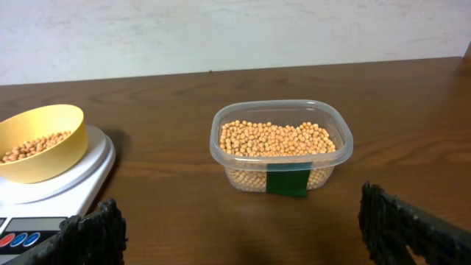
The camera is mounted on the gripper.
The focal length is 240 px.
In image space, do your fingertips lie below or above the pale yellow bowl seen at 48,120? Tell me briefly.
In the image, the fingertips are below the pale yellow bowl seen at 48,120.

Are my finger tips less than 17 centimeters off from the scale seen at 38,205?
No.

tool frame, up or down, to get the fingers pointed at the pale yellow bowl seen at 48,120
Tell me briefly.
It's down.

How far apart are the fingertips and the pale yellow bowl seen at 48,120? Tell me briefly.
It's 36.2 centimeters.

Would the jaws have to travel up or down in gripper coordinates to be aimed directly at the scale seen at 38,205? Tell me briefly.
Move down.

